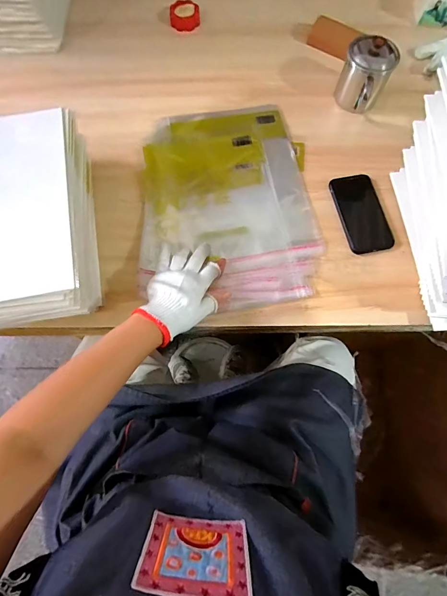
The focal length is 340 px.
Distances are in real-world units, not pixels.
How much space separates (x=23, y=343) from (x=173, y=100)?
44.28 inches

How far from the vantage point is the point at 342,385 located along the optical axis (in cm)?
60.0

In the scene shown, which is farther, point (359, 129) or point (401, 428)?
point (401, 428)

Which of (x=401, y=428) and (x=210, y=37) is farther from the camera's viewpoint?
(x=401, y=428)

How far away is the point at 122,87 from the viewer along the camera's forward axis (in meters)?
0.675

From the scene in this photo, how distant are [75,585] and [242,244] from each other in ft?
1.534

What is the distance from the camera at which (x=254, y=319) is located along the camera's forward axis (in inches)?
21.35

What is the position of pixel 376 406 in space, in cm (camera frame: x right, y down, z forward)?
(56.8, 40.3, 124.9)

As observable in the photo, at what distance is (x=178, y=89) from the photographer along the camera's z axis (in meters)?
0.679

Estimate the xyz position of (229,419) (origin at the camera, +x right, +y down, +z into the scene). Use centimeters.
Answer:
(1.1, 21.6, 59.8)

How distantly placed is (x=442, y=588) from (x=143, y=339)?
5.106 ft

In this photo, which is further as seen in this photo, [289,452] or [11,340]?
[11,340]

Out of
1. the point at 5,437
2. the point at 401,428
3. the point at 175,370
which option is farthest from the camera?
the point at 401,428

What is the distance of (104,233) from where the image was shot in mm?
578

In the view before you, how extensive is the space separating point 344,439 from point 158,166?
0.563 meters

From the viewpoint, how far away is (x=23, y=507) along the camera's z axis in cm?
28.2

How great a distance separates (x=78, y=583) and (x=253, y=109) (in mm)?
725

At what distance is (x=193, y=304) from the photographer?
47.8cm

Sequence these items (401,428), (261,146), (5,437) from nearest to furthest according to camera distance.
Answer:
(5,437) < (261,146) < (401,428)

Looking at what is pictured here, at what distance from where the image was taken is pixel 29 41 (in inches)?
26.65

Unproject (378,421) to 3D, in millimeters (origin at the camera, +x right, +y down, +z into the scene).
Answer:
(571, 456, 1243)

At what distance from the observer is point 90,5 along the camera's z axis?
72.0cm

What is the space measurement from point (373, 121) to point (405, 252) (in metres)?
0.283
